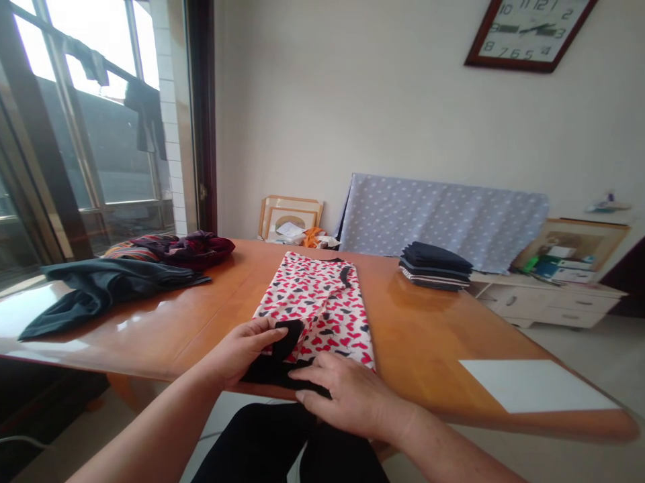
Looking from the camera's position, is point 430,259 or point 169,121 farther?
point 169,121

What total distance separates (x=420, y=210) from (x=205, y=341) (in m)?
1.573

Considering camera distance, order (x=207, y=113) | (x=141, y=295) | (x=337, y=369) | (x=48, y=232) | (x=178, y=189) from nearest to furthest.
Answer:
(x=337, y=369)
(x=141, y=295)
(x=48, y=232)
(x=207, y=113)
(x=178, y=189)

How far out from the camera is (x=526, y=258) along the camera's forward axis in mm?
1884

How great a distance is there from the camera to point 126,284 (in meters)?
0.450

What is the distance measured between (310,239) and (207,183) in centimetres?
86.5

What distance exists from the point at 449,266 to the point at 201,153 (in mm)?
1535

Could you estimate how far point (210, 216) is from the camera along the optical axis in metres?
1.560

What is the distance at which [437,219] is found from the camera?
1599 mm

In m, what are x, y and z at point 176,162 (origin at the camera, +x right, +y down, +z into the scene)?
(-0.968, -0.689, 1.367)

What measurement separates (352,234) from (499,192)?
1.008 metres

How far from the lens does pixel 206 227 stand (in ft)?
5.187

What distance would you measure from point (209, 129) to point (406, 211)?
1451 mm

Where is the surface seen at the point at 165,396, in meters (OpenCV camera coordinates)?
(-0.183, 0.240, 0.226)

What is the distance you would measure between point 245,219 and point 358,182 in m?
0.993

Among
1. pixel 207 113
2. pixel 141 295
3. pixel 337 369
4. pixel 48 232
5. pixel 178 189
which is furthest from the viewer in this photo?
pixel 178 189

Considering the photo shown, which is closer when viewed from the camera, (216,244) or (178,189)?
(216,244)

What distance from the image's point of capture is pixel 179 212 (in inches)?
60.99

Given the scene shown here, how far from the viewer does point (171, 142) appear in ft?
4.324

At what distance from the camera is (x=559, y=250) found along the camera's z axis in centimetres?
191.3

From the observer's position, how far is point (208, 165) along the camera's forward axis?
4.486 ft

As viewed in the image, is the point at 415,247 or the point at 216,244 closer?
the point at 216,244

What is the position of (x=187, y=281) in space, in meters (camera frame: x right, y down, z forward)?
(-0.378, 0.149, 0.563)
